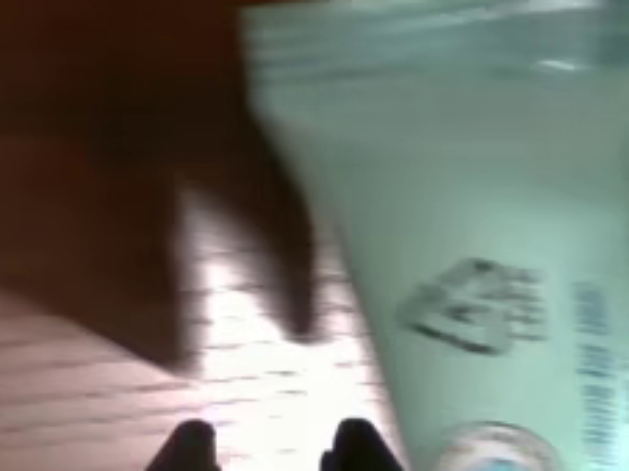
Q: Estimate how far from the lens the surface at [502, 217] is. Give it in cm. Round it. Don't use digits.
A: ten centimetres
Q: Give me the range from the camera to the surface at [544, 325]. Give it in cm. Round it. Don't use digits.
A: ten centimetres
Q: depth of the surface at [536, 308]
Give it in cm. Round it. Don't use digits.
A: ten centimetres
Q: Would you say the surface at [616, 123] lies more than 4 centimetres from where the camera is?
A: yes
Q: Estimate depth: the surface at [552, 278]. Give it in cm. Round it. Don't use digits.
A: ten centimetres
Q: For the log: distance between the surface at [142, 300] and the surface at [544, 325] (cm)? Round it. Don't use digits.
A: four centimetres
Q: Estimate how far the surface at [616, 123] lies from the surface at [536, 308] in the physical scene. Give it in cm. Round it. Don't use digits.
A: two centimetres
